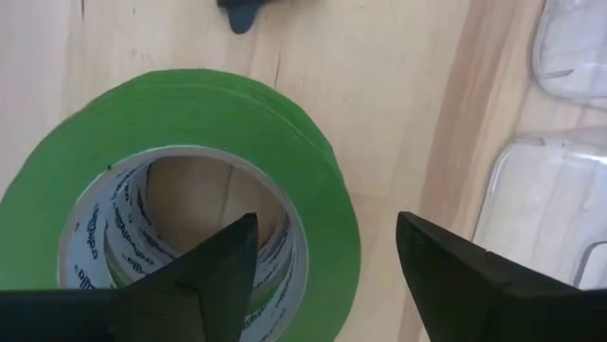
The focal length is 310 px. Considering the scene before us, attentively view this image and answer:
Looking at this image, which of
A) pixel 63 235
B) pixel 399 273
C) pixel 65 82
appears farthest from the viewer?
pixel 399 273

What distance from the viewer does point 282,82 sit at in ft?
0.549

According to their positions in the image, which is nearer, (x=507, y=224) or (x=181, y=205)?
(x=181, y=205)

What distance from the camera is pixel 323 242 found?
0.351 feet

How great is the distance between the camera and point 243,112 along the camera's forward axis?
0.321 ft

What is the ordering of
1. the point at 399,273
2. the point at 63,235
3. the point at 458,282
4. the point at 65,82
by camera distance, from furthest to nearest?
the point at 399,273 → the point at 65,82 → the point at 63,235 → the point at 458,282

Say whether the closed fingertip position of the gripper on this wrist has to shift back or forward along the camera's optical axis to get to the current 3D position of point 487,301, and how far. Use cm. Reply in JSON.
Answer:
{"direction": "back", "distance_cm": 4.7}

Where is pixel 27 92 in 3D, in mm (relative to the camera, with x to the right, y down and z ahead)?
(-140, -41, 156)

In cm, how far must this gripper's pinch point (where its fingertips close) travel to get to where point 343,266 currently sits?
1.5

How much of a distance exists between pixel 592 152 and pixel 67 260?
28.1 centimetres

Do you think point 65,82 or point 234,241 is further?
point 65,82

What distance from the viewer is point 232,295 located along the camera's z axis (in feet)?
0.252

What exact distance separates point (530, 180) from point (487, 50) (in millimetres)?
86

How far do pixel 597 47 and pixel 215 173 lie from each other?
0.778 feet

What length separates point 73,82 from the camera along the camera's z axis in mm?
157

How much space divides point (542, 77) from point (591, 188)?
0.082 metres

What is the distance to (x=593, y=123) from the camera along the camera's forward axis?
19.1 cm

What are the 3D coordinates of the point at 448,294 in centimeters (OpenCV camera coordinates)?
(3.6, 3.0, 7.5)

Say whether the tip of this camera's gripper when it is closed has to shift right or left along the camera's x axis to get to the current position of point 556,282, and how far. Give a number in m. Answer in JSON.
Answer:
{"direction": "right", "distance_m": 0.042}

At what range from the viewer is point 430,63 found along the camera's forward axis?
175 mm

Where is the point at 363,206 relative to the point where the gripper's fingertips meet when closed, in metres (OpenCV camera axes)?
(0.027, 0.001, 0.075)

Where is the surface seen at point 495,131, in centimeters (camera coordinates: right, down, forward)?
(11.8, -2.6, 18.5)

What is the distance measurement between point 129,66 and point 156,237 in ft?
0.300

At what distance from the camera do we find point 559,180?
195 millimetres

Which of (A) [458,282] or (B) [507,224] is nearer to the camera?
(A) [458,282]

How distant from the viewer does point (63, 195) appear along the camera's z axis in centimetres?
9.6

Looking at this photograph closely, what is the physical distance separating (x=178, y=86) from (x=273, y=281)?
88 millimetres
